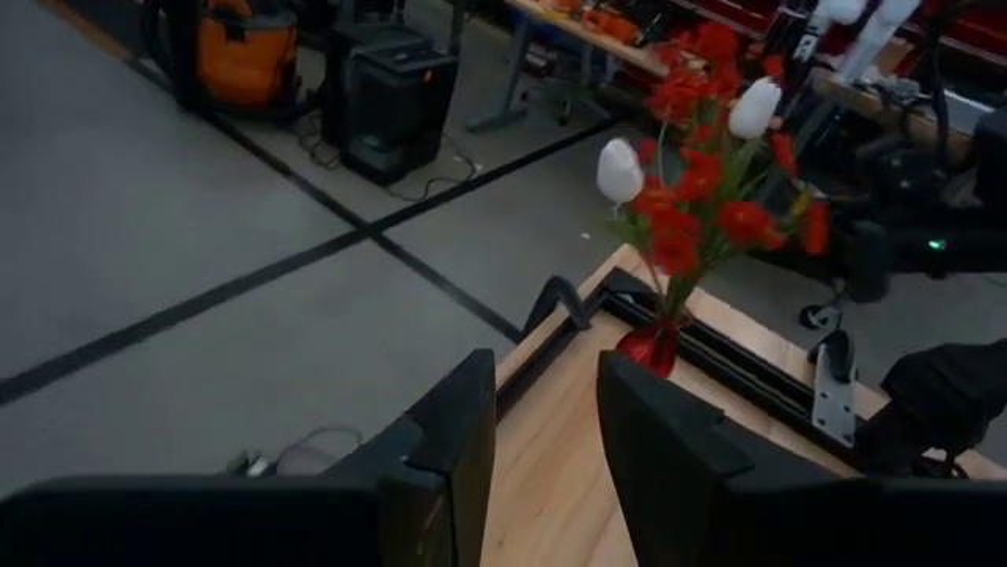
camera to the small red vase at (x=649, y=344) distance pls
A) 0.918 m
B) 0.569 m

B

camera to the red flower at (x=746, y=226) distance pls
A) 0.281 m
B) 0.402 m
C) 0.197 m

B

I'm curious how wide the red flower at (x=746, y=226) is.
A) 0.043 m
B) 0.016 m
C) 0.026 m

A

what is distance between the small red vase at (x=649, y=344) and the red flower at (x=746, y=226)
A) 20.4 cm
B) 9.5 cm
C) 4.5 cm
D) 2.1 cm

A

